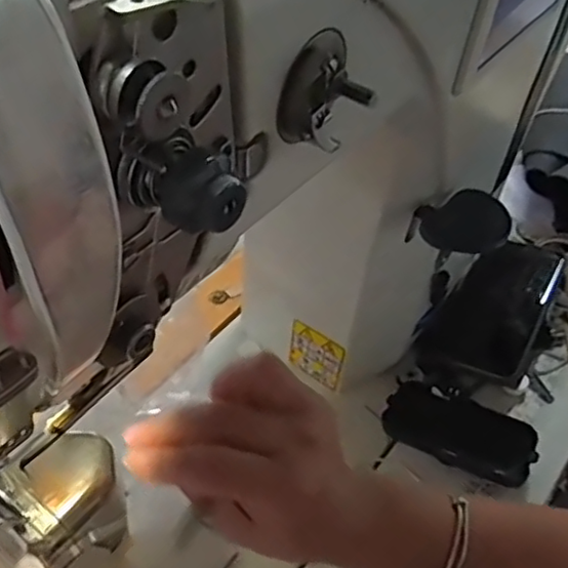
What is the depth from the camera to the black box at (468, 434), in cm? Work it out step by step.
Opposite edges: (386, 400), (536, 462)
True span across the view ≈ 12.6 cm
Apparent span = sqrt((536 - 386)^2 + (462 - 400)^2) = 162 px
Focal length ≈ 670 px
Distance = focal length * true span / apparent span = 670 * 12.6 / 162 = 52.1 cm
